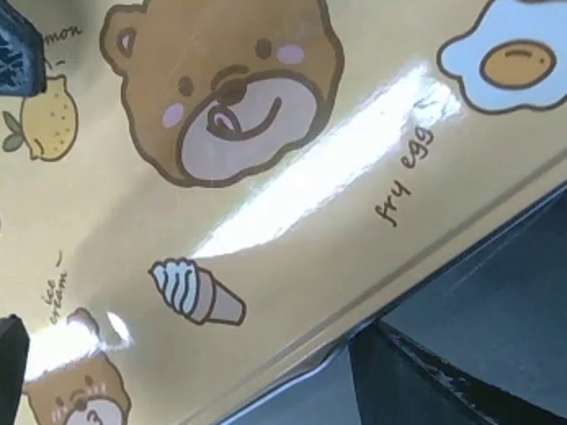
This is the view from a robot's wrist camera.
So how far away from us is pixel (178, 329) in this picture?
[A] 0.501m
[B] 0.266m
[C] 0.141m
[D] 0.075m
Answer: C
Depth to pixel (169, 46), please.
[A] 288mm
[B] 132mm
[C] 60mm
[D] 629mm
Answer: B
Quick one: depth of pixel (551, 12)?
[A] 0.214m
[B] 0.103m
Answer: B
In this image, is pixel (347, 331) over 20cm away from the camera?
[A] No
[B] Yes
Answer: A
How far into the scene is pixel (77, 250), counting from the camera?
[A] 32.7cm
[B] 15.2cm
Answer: B
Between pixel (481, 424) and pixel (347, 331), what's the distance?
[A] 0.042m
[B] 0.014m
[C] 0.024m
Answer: A
